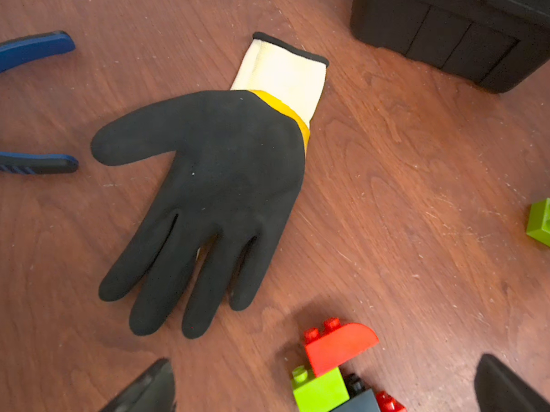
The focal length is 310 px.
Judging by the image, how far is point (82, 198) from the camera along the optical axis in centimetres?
26.1

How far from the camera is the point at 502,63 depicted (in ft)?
0.830

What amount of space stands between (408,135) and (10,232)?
0.325 meters

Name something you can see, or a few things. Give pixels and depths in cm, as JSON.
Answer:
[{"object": "black glove", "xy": [218, 195], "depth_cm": 24.5}]

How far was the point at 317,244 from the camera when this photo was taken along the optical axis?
251 mm

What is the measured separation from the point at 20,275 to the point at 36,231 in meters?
0.029

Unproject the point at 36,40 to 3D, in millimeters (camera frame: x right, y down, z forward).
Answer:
(-186, -125, 277)

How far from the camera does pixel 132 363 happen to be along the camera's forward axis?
0.230m

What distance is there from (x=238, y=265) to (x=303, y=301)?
2.20 inches

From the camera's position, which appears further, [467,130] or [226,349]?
[467,130]

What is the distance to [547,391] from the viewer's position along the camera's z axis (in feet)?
0.718

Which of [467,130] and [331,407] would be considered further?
[467,130]

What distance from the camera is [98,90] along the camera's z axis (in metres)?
0.286

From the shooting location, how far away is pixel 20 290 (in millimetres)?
244

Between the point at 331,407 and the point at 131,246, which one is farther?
the point at 131,246

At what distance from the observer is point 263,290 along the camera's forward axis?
24.2 cm

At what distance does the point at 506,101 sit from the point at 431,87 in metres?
0.088

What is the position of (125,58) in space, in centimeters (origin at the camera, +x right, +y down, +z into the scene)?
(-12.9, -12.3, 29.5)
